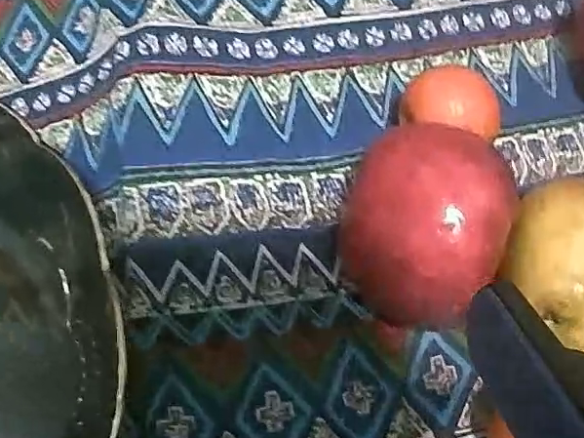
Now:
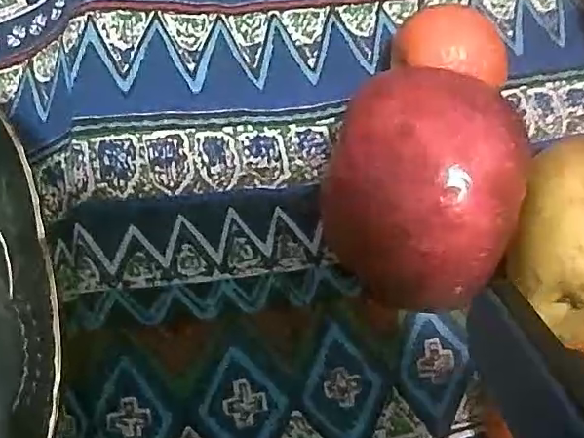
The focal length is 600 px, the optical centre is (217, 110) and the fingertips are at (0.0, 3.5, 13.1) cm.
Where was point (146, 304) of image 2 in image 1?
[190, 327]
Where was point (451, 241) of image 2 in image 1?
[449, 270]
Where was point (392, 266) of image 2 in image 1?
[399, 293]
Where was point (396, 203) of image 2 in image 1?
[402, 239]
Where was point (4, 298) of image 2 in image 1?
[60, 325]
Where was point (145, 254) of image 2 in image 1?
[189, 284]
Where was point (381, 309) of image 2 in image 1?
[392, 330]
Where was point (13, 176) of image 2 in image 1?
[74, 219]
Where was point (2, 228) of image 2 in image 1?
[64, 265]
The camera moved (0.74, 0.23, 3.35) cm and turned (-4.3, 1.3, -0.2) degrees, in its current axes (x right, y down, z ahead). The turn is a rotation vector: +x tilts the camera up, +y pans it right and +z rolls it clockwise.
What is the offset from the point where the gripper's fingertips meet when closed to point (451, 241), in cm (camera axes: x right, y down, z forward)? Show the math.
Same point in image 1: (449, 270)
Lens distortion: too large to triangulate
Depth by eye: about 14.7 cm
Right of the camera: about 6.2 cm
Down from the camera: about 3.5 cm
From the fingertips = (right, down, depth) - fingertips = (6.2, 3.5, 14.7) - (0.0, 3.5, 13.1) = (6.2, 0.0, 1.6) cm
Between the fingers? no
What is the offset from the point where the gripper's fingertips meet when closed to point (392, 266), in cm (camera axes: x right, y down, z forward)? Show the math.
Same point in image 1: (399, 293)
Lens distortion: too large to triangulate
Depth by eye: about 15.6 cm
Right of the camera: about 4.8 cm
Down from the camera: about 4.3 cm
From the fingertips = (right, down, depth) - fingertips = (4.8, 4.3, 15.6) - (0.0, 3.5, 13.1) = (4.8, 0.8, 2.5) cm
Between the fingers? no
